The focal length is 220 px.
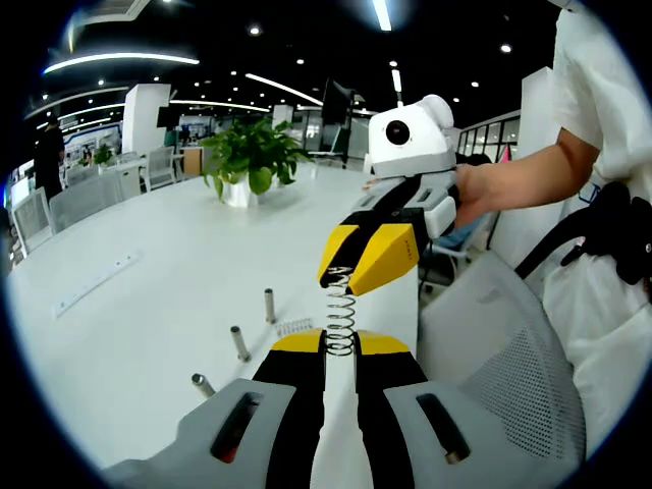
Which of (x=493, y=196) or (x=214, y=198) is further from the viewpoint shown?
(x=214, y=198)

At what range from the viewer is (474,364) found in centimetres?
18.5

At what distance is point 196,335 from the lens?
0.752ft

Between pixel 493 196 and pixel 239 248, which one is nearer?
pixel 493 196

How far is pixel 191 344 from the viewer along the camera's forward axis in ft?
0.699

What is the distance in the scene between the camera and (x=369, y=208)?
161 millimetres

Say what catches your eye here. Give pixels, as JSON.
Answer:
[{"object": "spring", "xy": [340, 311]}]

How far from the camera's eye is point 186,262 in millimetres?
366

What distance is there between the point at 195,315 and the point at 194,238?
262mm

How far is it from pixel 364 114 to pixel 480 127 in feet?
10.918

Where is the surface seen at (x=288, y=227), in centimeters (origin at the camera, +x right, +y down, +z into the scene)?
(-12.6, -3.1, 58.1)

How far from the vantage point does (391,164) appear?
181mm

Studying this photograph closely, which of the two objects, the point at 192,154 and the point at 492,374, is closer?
the point at 492,374

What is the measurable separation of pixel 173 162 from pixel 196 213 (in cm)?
308.5

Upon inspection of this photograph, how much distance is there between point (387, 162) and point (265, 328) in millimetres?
259

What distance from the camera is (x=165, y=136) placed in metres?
2.540

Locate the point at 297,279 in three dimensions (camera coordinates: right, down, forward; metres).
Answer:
(-0.067, 0.074, 0.385)

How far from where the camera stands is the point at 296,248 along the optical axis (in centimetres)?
48.7
